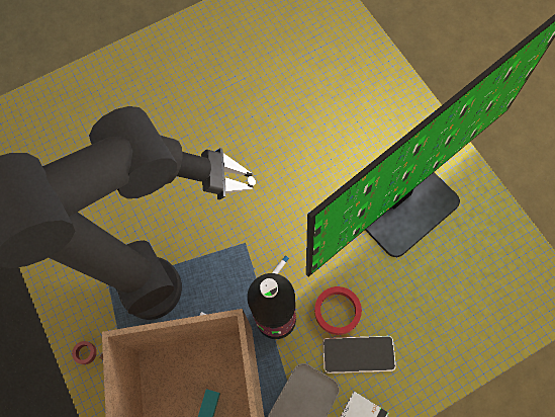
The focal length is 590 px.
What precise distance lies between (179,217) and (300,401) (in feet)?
1.629

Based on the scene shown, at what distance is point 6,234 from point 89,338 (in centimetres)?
64.3

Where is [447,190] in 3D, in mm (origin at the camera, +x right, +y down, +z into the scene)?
(396, -41, 1374)

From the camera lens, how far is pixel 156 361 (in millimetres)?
1270

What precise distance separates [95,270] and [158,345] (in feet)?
1.108

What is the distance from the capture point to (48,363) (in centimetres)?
192.6

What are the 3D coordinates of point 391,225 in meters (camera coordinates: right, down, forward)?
(0.262, 0.038, 1.350)

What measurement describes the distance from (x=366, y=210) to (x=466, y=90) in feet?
0.939

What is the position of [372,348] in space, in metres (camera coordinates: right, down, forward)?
(0.202, 0.297, 1.258)

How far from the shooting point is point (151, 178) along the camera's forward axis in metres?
0.957

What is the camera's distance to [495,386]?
6.869 feet

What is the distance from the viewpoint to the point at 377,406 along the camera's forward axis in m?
1.200

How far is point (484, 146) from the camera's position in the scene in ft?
7.930

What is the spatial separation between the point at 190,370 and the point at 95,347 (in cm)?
21.7

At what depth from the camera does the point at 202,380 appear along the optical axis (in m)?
1.254

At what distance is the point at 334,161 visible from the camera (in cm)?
142.2

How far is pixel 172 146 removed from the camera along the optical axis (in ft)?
3.218

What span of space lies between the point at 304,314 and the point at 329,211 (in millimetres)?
446
